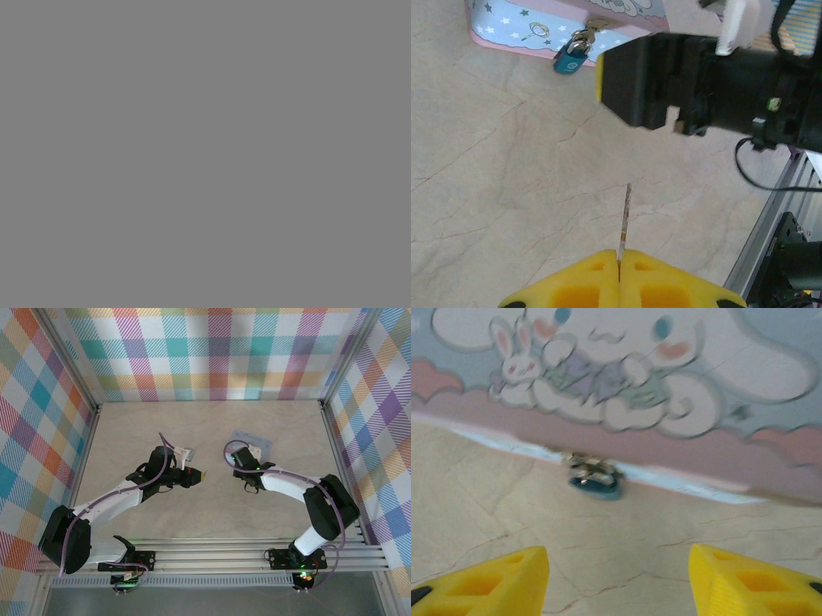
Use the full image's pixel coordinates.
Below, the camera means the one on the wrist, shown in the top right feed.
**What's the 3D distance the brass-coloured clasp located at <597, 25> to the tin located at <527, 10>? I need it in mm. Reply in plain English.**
I'd say 57 mm.

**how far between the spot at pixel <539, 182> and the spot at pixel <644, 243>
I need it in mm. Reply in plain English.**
About 122 mm.

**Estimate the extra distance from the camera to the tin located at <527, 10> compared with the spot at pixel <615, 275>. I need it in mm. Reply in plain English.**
I'd say 147 mm.

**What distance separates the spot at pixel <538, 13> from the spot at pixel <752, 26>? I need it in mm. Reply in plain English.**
They're about 151 mm apart.

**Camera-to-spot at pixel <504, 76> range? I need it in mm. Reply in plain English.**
That's 260 mm.

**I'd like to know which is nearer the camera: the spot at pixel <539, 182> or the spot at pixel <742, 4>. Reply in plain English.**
It's the spot at pixel <742, 4>.

